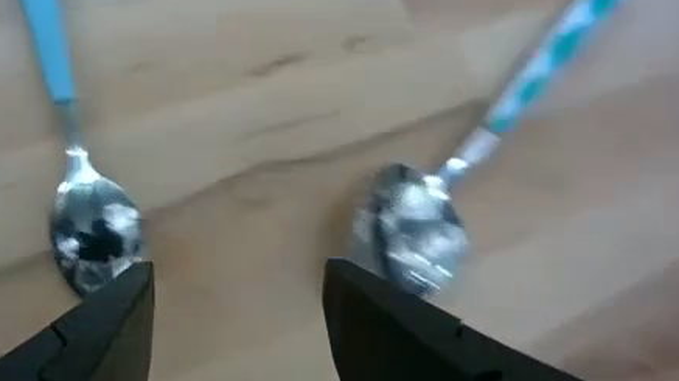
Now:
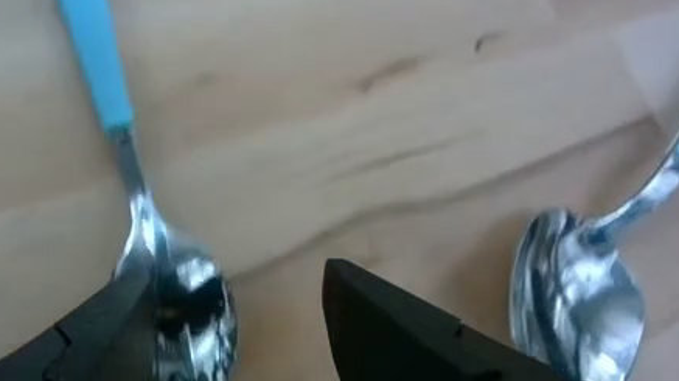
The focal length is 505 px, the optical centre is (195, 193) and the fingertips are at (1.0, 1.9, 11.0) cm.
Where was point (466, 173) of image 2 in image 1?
[337, 138]
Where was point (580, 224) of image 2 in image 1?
[420, 176]
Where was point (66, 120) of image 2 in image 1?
[25, 95]
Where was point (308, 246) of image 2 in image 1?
[211, 190]
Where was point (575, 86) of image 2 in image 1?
[424, 75]
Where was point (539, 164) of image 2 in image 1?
[393, 131]
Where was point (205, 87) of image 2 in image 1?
[138, 72]
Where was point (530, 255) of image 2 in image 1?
[380, 200]
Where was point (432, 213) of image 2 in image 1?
[310, 167]
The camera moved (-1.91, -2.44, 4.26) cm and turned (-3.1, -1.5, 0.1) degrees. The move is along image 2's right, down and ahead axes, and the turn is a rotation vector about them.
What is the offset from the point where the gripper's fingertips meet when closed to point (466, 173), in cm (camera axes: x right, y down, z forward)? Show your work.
Match in image 1: (337, 138)
Lens distortion: small
Without the rotation = (337, 138) rotated by (3.1, 1.5, -0.1) degrees = (352, 109)
Disparity in x = 352 − 466 = -114 px
Pixels from centre = 352 − 195 = 157 px
Depth = (focal length × move right − pixels from centre × move ahead) ÷ disparity = (505 × (-1.91) − 157 × 4.26) ÷ (-114) = (-964.55 − 668.82) ÷ (-114) = -1633.37 ÷ (-114) = 14.3 cm
Right of the camera = (x − centre x) × depth ÷ focal length = (466 − 195) × 14.3 ÷ 505 = 7.7 cm
Down from the camera = (y − centre y) × depth ÷ focal length = (173 − 193) × 14.3 ÷ 505 = -0.6 cm
From the fingertips = (right, down, depth) − fingertips = (7.7, -0.6, 14.3) − (1.0, 1.9, 11.0) = (6.7, -2.5, 3.3) cm
Between the fingers? no
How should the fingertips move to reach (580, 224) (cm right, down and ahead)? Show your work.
Match in image 1: (420, 176)
Lens distortion: small
Without the rotation = (420, 176) rotated by (3.1, 1.5, -0.1) degrees = (437, 148)
Disparity in x = 437 − 580 = -143 px
Pixels from centre = 437 − 195 = 242 px
Depth = (focal length × move right − pixels from centre × move ahead) ÷ disparity = (505 × (-1.91) − 242 × 4.26) ÷ (-143) = (-964.55 − 1030.92) ÷ (-143) = -1995.47 ÷ (-143) = 14.0 cm
Right of the camera = (x − centre x) × depth ÷ focal length = (580 − 195) × 14.0 ÷ 505 = 10.7 cm
Down from the camera = (y − centre y) × depth ÷ focal length = (224 − 193) × 14.0 ÷ 505 = 0.9 cm
From the fingertips = (right, down, depth) − fingertips = (10.7, 0.9, 14.0) − (1.0, 1.9, 11.0) = (9.7, -1.0, 3.0) cm
Between the fingers? no
